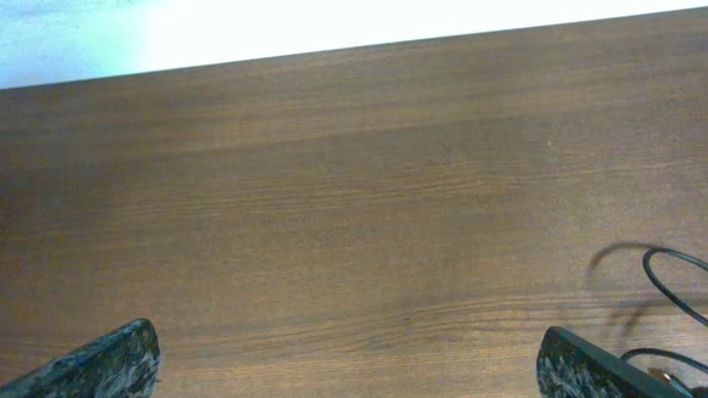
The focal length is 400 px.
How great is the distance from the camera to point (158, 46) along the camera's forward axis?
567mm

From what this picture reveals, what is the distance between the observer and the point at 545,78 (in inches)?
21.47

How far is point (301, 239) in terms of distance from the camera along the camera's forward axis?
1.594 feet

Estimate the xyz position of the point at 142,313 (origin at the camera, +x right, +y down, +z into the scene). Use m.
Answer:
(-0.251, 0.136, 0.466)

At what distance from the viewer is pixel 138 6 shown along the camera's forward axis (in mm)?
505

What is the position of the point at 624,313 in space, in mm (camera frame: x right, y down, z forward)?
(294, 124, 421)

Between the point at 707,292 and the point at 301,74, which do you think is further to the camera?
the point at 301,74

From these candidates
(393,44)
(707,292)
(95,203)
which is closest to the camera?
(707,292)

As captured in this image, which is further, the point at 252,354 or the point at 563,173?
the point at 563,173

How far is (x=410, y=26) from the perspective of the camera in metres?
0.566

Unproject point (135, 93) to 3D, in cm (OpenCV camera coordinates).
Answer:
(-32.9, -15.9, 59.6)

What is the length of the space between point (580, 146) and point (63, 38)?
0.706 m

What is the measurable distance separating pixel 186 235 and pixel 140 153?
0.150m

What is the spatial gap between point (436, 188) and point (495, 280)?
0.131 m

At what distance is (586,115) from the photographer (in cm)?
51.9

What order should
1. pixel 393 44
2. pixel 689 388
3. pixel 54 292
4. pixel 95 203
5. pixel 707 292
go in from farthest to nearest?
pixel 393 44 > pixel 95 203 > pixel 54 292 > pixel 707 292 > pixel 689 388

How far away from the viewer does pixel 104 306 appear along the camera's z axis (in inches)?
18.63

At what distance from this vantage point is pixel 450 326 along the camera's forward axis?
0.431 m

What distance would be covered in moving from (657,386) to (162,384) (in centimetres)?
48.6

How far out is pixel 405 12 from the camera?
1.784 ft

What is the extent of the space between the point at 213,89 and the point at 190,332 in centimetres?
34.4

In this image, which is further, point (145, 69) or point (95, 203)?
point (145, 69)

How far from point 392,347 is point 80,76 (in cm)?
60.8
